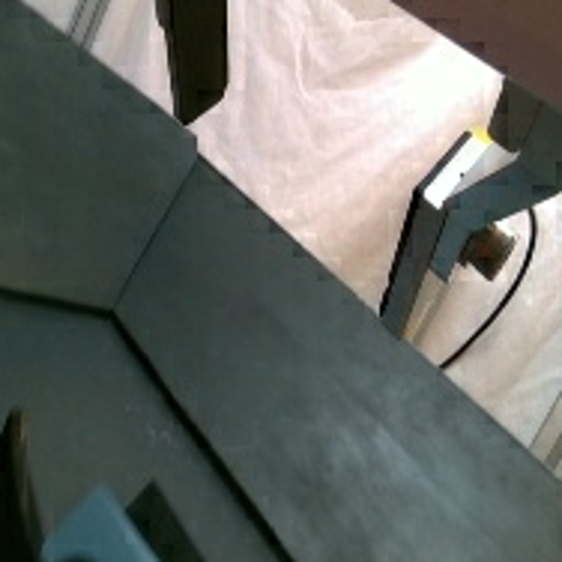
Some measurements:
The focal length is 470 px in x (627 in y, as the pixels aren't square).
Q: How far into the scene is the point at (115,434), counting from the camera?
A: 33.7 cm
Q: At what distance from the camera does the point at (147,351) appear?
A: 44.2 cm
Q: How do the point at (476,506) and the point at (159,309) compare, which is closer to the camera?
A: the point at (476,506)
